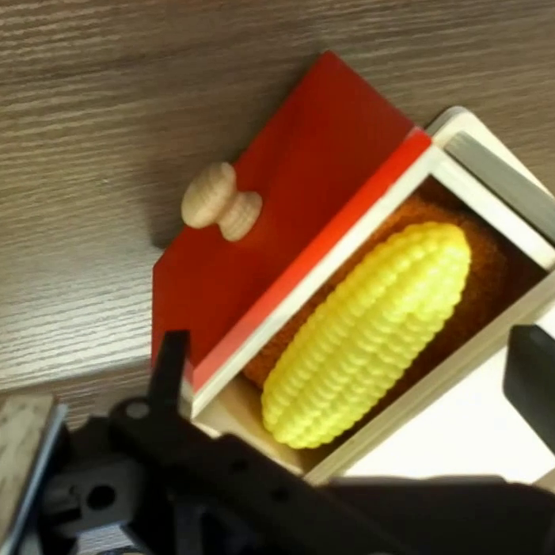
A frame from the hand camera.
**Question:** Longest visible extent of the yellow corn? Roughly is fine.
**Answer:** 91 mm.

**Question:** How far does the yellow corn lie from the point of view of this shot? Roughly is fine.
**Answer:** 174 mm.

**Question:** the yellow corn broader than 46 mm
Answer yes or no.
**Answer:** No.

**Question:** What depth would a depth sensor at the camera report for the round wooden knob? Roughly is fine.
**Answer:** 189 mm.

